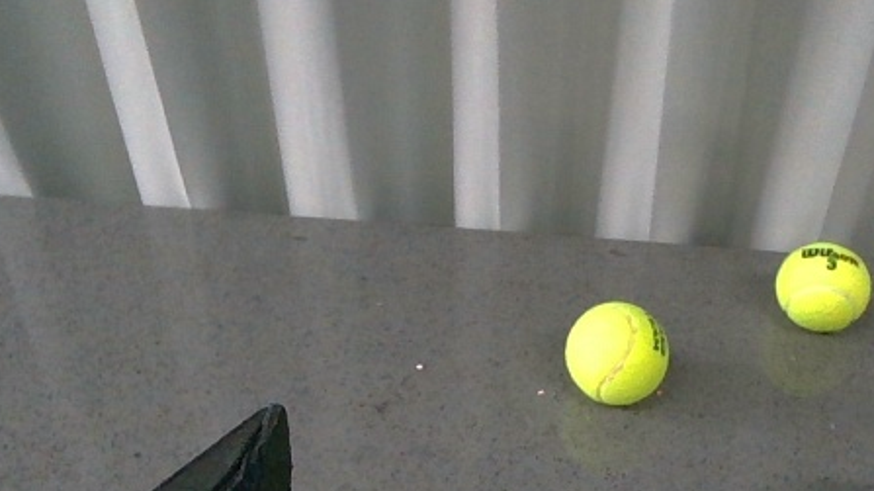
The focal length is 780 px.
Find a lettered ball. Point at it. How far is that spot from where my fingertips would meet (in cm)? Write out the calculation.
Where the fingertips would meet: pixel (599, 440), depth ≈ 10.2 cm
Lettered ball: pixel (826, 278), depth ≈ 57.0 cm
Ahead = object depth - fingertip depth = 57.0 - 10.2 = 46.8 cm
Right of the fingertips ≈ 20.7 cm
Down from the fingertips ≈ -1.9 cm
Total distance = √(ahead² + right² + down²) = √(46.8² + 20.7² + (-1.9)²) = 51.2 cm
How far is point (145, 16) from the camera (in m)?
0.61
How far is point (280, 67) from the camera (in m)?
0.65
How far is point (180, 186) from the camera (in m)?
0.71
